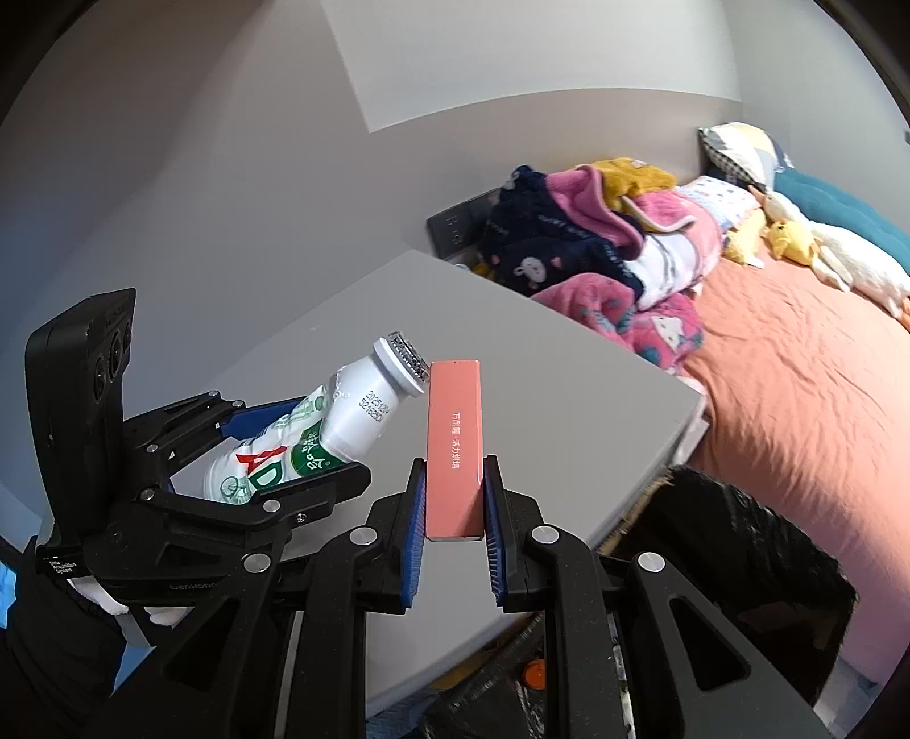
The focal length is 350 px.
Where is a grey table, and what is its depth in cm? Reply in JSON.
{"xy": [568, 431], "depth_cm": 26.5}
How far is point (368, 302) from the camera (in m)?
0.482
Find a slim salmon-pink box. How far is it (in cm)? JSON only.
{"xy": [455, 449], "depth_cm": 11.4}
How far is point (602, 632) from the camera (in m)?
0.046
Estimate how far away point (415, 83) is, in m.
0.398
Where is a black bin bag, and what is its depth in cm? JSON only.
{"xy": [733, 539], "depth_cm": 25.5}
